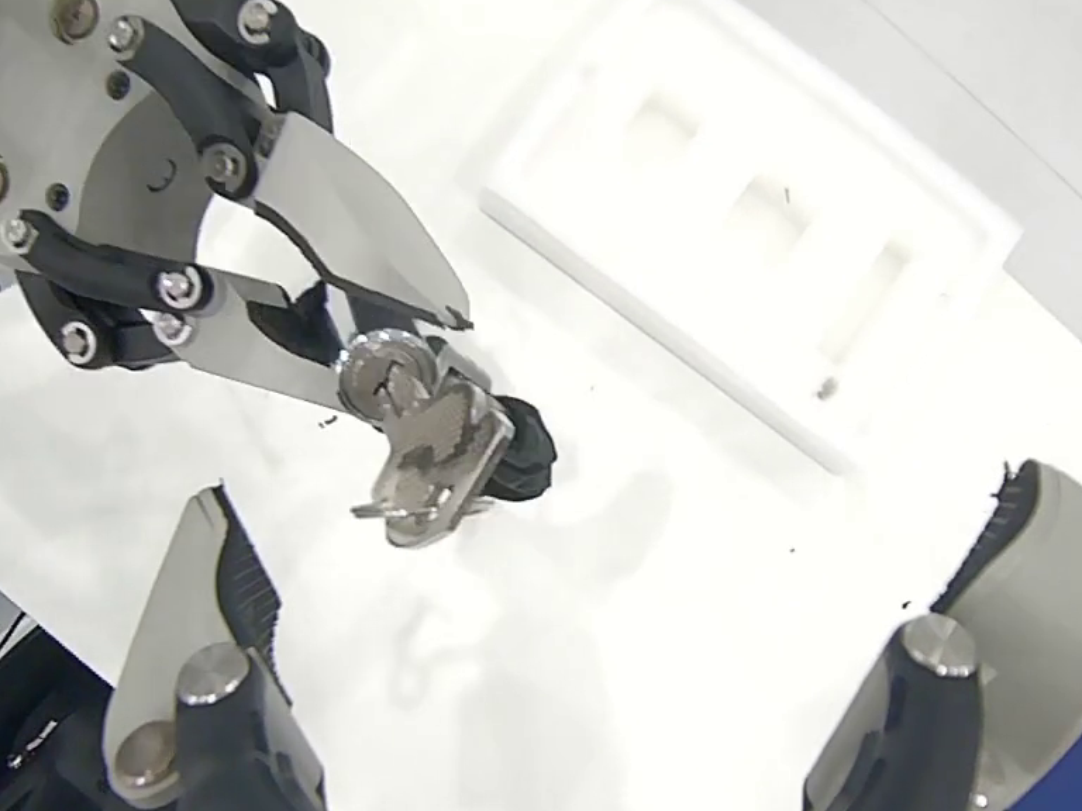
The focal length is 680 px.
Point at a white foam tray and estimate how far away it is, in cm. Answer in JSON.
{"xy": [716, 185], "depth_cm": 43.3}
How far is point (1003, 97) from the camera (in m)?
1.153
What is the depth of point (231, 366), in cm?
14.8
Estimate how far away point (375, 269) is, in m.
0.136
